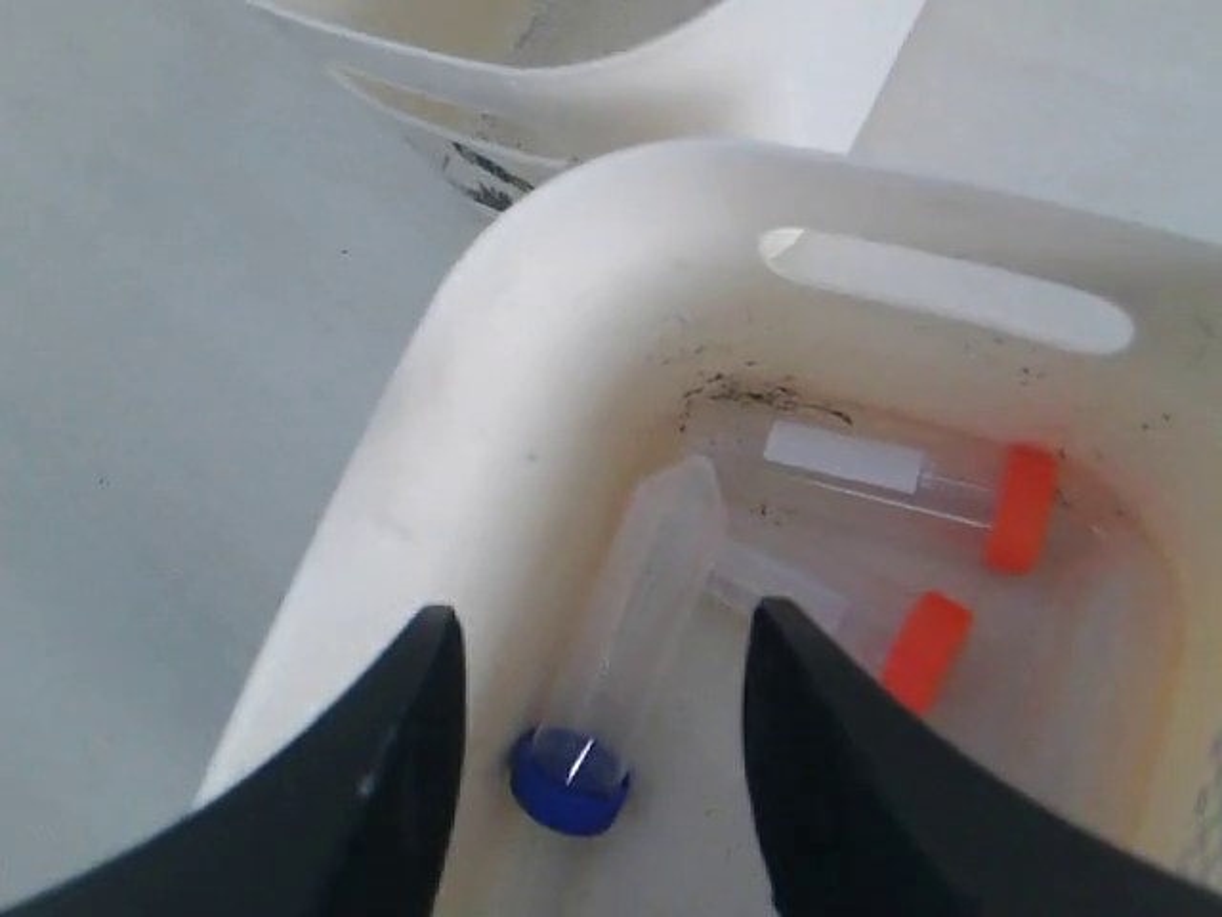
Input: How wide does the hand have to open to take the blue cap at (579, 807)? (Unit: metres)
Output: 0.036 metres
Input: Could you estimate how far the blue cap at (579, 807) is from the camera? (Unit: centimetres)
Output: 27.5 centimetres
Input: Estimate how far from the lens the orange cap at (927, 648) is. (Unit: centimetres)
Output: 25.9 centimetres
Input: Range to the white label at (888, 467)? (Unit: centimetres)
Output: 28.6 centimetres
